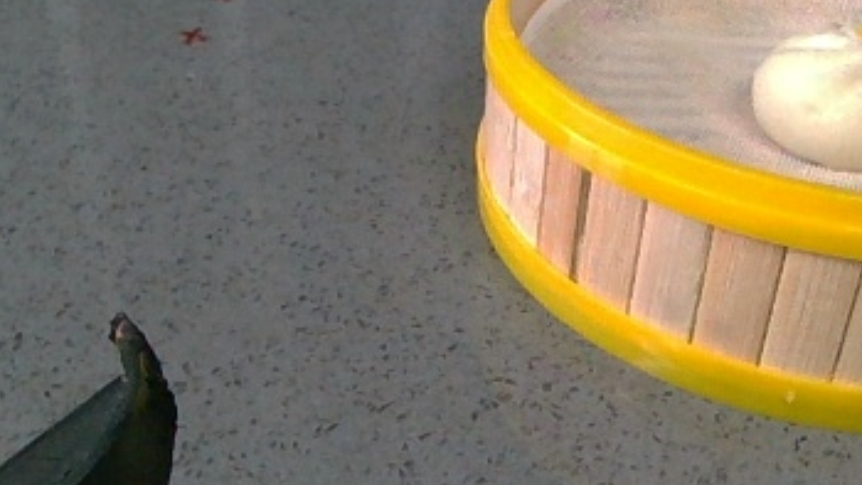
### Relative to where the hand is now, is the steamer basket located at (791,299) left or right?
Easy: right.

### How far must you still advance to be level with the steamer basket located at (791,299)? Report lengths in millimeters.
Still 113 mm.

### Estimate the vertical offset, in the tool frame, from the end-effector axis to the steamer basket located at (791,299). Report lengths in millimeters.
It's 71 mm down in the gripper's frame.

